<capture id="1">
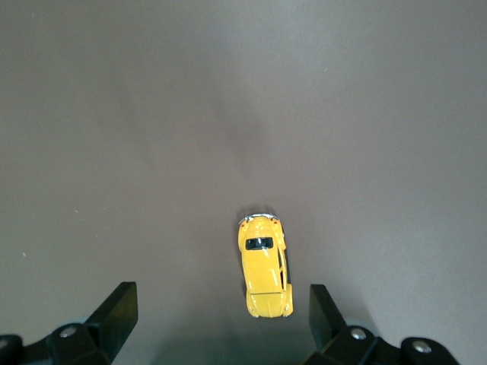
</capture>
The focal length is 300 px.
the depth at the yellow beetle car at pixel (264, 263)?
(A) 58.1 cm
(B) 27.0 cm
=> B
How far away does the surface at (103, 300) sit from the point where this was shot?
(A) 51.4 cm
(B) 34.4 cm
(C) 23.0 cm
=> B
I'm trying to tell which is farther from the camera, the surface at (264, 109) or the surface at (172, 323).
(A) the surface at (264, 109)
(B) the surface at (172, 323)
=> B
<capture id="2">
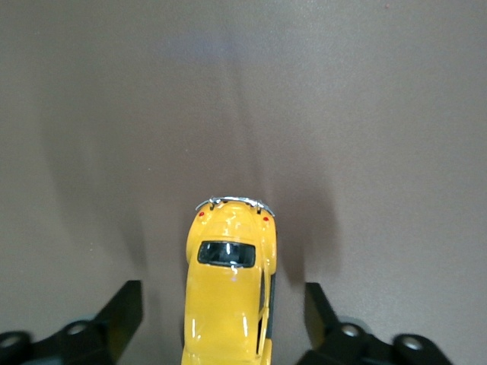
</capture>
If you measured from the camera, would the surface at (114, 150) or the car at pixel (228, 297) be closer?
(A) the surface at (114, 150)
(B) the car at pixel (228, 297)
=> B
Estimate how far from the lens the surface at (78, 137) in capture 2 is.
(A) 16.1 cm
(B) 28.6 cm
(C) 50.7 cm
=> A
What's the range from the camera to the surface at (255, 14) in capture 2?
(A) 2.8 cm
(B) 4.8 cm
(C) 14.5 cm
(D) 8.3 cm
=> C
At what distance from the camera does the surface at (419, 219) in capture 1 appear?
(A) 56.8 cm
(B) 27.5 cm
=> B
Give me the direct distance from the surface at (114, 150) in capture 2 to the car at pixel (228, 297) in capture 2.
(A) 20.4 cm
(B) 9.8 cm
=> B
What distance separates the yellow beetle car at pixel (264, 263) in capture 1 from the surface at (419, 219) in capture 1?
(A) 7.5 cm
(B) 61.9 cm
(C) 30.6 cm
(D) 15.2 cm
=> D
